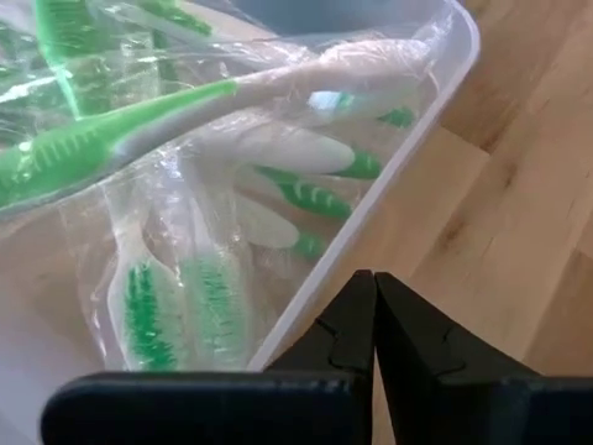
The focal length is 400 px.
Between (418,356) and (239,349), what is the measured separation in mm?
68

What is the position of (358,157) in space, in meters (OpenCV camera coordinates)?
(0.023, -0.024, 0.148)

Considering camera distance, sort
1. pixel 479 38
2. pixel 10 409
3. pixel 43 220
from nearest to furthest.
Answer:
pixel 10 409 → pixel 43 220 → pixel 479 38

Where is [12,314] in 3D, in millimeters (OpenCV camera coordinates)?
(-84, 27, 126)

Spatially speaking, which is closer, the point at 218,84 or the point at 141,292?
the point at 141,292

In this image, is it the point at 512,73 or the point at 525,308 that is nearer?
the point at 525,308

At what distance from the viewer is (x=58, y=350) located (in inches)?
4.83

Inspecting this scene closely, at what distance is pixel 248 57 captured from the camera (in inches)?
6.69

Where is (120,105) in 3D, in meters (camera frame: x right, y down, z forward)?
(-0.064, -0.043, 0.153)

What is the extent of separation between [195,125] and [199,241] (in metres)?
0.044

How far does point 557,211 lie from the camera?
0.478ft

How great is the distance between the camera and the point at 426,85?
0.560 ft

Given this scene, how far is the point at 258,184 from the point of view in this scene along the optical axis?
14.2 cm

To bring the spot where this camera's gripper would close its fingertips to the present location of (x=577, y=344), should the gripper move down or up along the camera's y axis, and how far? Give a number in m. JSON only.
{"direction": "down", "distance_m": 0.020}

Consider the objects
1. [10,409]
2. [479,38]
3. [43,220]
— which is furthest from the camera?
[479,38]

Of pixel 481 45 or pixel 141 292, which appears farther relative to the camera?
pixel 481 45

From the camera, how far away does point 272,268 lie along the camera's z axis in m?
0.130

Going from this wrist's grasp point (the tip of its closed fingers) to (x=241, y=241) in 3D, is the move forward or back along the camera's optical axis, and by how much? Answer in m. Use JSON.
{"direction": "forward", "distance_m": 0.024}

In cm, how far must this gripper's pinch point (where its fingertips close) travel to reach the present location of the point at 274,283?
3.4

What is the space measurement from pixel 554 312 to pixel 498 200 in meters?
0.045

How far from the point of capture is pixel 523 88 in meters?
0.176

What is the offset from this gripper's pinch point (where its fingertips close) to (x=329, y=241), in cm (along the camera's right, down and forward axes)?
(-0.9, -1.4, 2.8)

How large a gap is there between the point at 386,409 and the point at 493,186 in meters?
0.093

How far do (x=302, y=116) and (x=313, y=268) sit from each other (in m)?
0.061

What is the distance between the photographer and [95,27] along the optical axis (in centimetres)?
17.5

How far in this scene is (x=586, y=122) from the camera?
0.167 metres

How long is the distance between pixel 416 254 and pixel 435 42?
0.353 feet
